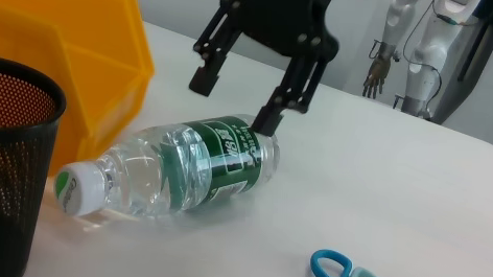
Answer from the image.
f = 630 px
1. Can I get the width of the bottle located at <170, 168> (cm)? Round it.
I'd put it at 6 centimeters.
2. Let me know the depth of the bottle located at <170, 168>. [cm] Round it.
The bottle located at <170, 168> sits about 41 centimeters away.
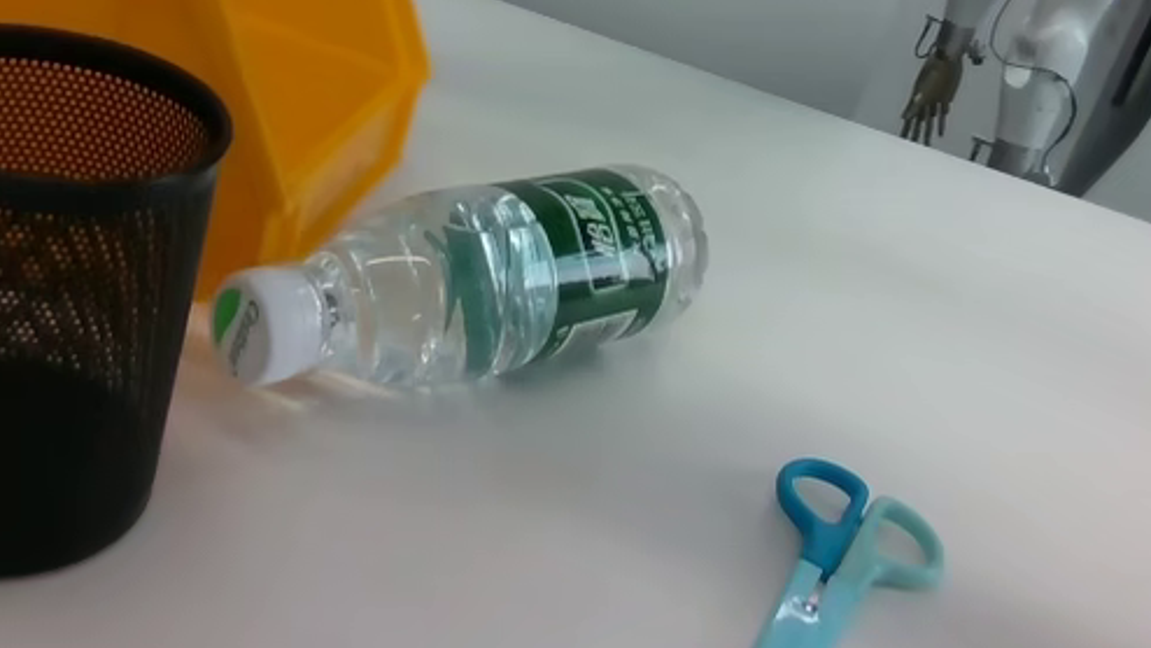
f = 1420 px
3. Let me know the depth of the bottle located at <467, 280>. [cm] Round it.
The bottle located at <467, 280> sits about 42 centimeters away.
